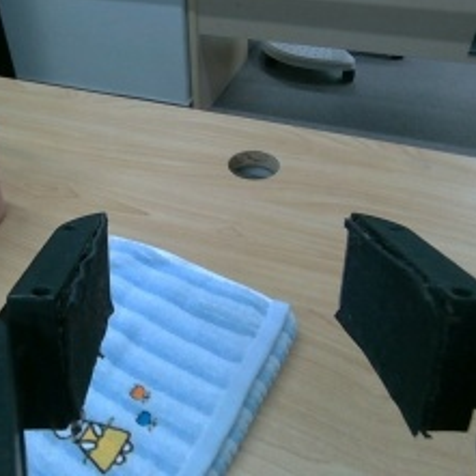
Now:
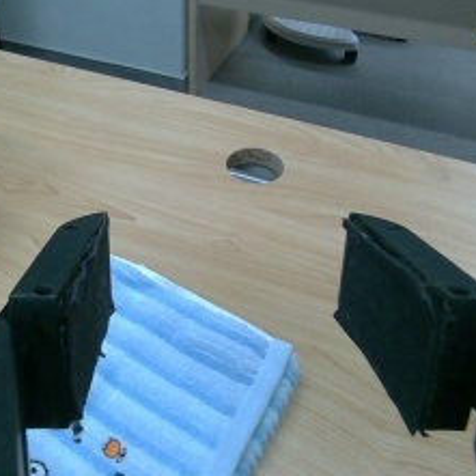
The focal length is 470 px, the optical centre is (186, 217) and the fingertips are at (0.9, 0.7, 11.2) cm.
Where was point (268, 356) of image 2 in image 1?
[268, 314]
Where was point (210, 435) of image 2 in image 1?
[220, 378]
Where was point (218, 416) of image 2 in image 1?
[227, 364]
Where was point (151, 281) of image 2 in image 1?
[165, 259]
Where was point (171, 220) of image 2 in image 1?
[180, 213]
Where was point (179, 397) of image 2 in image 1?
[193, 351]
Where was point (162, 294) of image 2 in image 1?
[175, 269]
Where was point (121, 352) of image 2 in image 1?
[141, 316]
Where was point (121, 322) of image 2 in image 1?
[140, 293]
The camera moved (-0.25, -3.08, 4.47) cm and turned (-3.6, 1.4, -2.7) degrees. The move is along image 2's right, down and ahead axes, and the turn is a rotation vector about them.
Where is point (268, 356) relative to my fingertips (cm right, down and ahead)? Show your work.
Match in image 1: (268, 314)
Lens distortion: small
Corrected for the turn = (268, 314) rotated by (3.6, -1.4, 2.7) degrees = (251, 287)
Parallax in y = 287 - 356 = -69 px
Pixels from centre = 287 - 217 = 70 px
Depth = (focal length * move down - pixels from centre * move ahead) / parallax = (470 * (-3.08) - 70 * 4.47) / (-69) = (-1447.6 - 312.9) / (-69) = -1760.5 / (-69) = 25.5 cm
Right of the camera = (x - centre x) * depth / focal length = (268 - 186) * 25.5 / 470 = 4.4 cm
Down from the camera = (y - centre y) * depth / focal length = (356 - 217) * 25.5 / 470 = 7.5 cm
Offset = (right, down, depth) - fingertips = (4.4, 7.5, 25.5) - (0.9, 0.7, 11.2) = (3.5, 6.8, 14.3) cm
Between the fingers? no
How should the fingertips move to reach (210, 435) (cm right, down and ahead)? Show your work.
Match in image 1: (220, 378)
Lens distortion: small
Corrected for the turn = (220, 378) rotated by (3.6, -1.4, 2.7) degrees = (201, 347)
Parallax in y = 347 - 435 = -88 px
Pixels from centre = 347 - 217 = 130 px
Depth = (focal length * move down - pixels from centre * move ahead) / parallax = (470 * (-3.08) - 130 * 4.47) / (-88) = (-1447.6 - 581.1) / (-88) = -2028.7 / (-88) = 23.1 cm
Right of the camera = (x - centre x) * depth / focal length = (210 - 186) * 23.1 / 470 = 1.2 cm
Down from the camera = (y - centre y) * depth / focal length = (435 - 217) * 23.1 / 470 = 10.7 cm
Offset = (right, down, depth) - fingertips = (1.2, 10.7, 23.1) - (0.9, 0.7, 11.2) = (0.3, 10.0, 11.9) cm
Between the fingers? no
